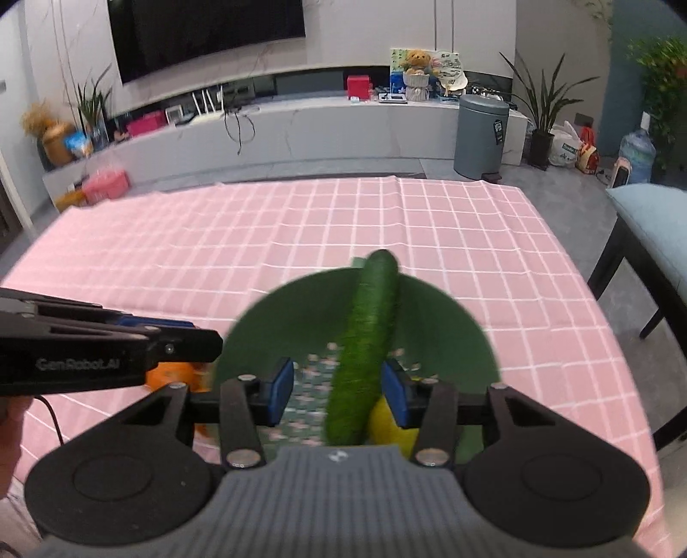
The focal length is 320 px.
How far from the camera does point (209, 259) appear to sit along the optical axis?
0.426 m

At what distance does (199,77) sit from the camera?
1514 mm

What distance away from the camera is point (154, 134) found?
155.4cm

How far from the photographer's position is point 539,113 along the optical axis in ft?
4.653

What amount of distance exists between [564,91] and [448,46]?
0.766m

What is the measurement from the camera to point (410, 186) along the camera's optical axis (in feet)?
1.771

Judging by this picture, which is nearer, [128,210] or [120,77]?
[128,210]

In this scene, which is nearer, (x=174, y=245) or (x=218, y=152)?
(x=174, y=245)

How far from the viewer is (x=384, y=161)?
163.1 cm

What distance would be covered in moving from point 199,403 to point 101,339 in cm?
4.4

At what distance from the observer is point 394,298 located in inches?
9.31

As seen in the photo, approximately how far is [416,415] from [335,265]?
31.4cm

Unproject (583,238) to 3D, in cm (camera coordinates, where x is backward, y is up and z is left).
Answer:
(-112.2, 22.8, -109.0)

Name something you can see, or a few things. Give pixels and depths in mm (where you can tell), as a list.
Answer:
- lemon [390,426]
- cucumber [364,343]: 226 mm
- desk [301,223]: 472 mm

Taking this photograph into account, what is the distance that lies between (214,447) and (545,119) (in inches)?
82.09

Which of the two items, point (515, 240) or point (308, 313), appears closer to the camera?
point (308, 313)

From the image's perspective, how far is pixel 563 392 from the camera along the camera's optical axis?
24.6 centimetres

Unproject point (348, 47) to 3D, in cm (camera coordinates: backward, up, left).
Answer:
(-140.9, 134.0, -5.1)
